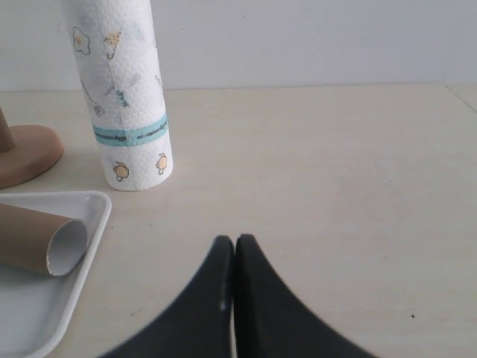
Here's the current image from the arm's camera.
**How far ahead of the fingertips, in the direction they point, is the brown cardboard tube, in millimeters?**
It's 163 millimeters.

**Suppose you drive the end effector forward by 100 millimeters. Would you still come up short of the roll at pixel (112, 31)?**
yes

**Shift the hand to face the roll at pixel (112, 31): how much over and up or down, in millimeters?**
Move 109 millimeters to the left and 67 millimeters up to align with the roll at pixel (112, 31).

**Compute the lateral displacement of the brown cardboard tube from the center of the fingertips. Give it in millimeters.**
159 millimeters to the left to line up with the brown cardboard tube.

